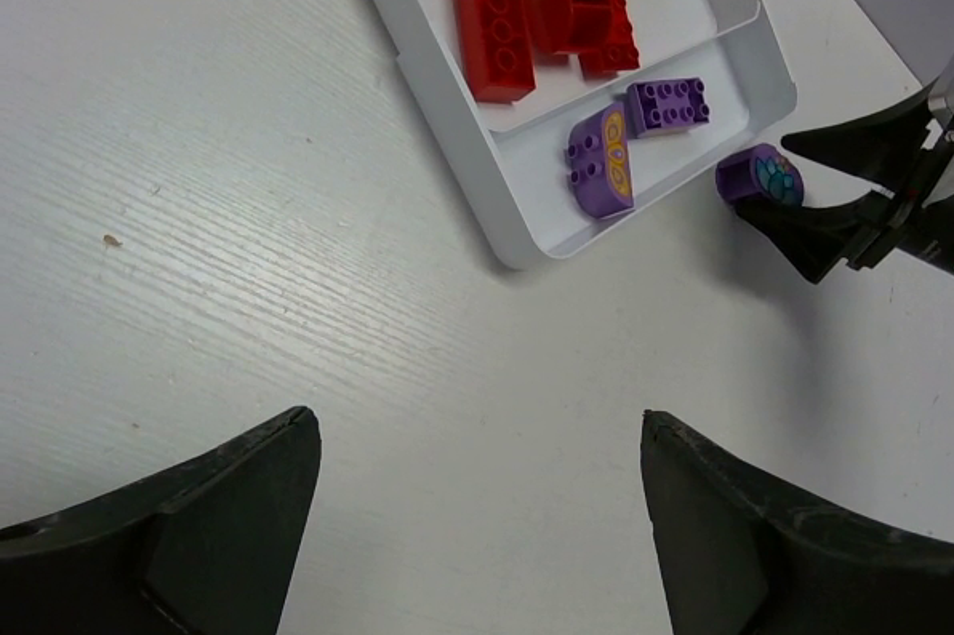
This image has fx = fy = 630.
the white tray located at (x=698, y=19) horizontal offset from tool tip = right 6 in
left or right from the jaws to the purple lego located at (x=596, y=154) = right
gripper approach offset of the white tray located at (x=698, y=19) = 16 in
gripper approach offset of the purple lego located at (x=596, y=154) = 10 in
